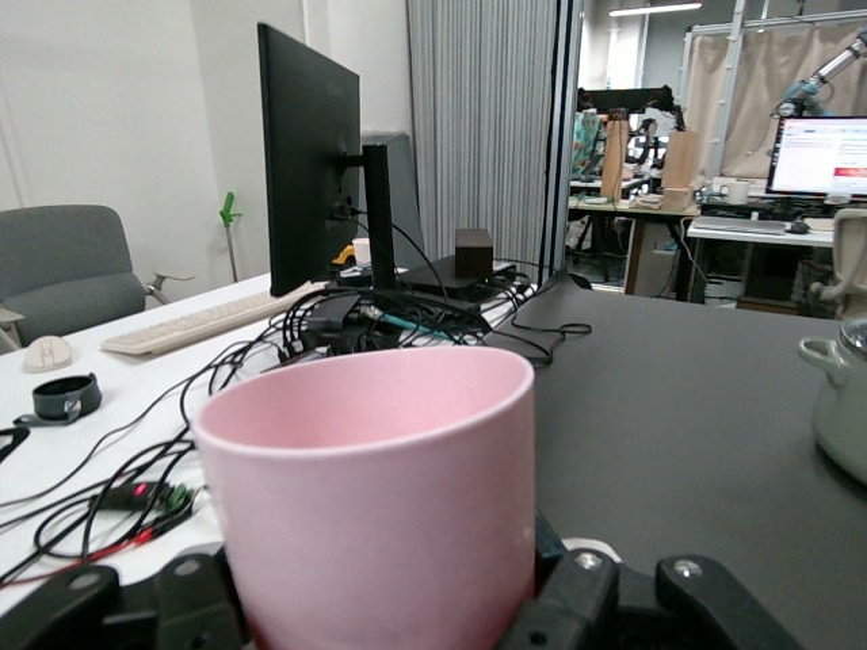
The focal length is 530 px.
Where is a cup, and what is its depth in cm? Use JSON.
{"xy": [369, 474], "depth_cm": 8.3}
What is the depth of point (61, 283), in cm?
175.2
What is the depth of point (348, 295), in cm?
90.8
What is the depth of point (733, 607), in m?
0.09
